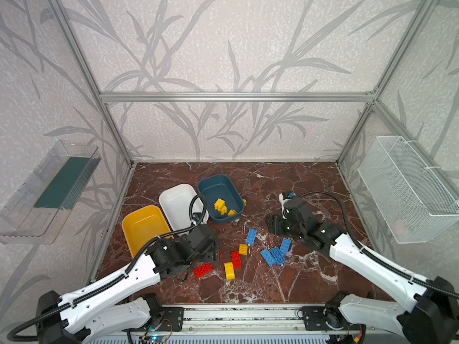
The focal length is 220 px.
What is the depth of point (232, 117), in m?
1.07
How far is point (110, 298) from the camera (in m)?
0.43
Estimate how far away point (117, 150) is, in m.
1.15
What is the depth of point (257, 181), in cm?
114.7
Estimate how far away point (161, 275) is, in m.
0.49
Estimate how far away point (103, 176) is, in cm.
103.4
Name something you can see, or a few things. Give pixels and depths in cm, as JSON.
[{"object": "small yellow lego", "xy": [243, 250], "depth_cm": 89.4}, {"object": "yellow lego brick", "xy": [229, 268], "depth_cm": 84.3}, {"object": "red lego brick", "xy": [205, 268], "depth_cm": 84.3}, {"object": "blue lego brick", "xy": [251, 236], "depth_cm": 93.5}, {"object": "red lego brick", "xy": [236, 259], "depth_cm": 86.3}, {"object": "blue lego brick", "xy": [284, 247], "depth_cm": 90.3}]
